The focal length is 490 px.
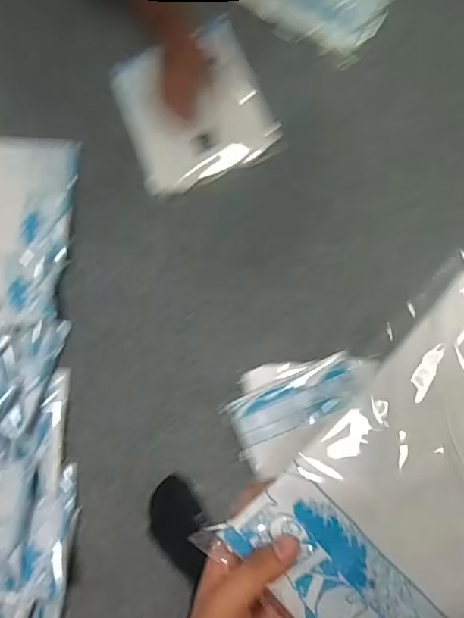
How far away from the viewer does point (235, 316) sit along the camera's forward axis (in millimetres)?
924

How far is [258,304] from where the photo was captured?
3.001 ft

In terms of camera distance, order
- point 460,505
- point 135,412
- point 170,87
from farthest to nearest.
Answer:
point 135,412, point 170,87, point 460,505

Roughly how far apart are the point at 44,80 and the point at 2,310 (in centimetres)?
44.7

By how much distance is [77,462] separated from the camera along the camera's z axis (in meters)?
0.931

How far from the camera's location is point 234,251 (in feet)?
2.987

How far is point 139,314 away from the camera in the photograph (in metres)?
0.931

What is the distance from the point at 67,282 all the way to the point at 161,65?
0.421 metres

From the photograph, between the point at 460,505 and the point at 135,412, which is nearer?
the point at 460,505

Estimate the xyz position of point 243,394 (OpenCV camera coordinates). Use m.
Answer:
(0.021, 0.152, 0.869)

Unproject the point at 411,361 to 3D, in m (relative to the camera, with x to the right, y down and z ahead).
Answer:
(0.119, 0.035, 0.326)

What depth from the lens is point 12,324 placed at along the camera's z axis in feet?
2.906

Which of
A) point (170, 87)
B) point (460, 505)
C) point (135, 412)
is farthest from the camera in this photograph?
point (135, 412)

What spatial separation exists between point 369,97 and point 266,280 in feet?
1.249

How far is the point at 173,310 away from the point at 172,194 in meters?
0.216

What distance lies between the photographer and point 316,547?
1.088 feet

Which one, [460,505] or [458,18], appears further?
[458,18]

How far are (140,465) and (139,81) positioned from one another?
70.6 centimetres

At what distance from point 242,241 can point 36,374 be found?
45.2 centimetres

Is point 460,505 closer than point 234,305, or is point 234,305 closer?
point 460,505

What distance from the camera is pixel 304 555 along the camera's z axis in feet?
1.086

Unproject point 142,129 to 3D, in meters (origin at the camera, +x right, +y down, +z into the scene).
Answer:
(-0.159, -0.320, 0.872)

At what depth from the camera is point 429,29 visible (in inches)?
34.26
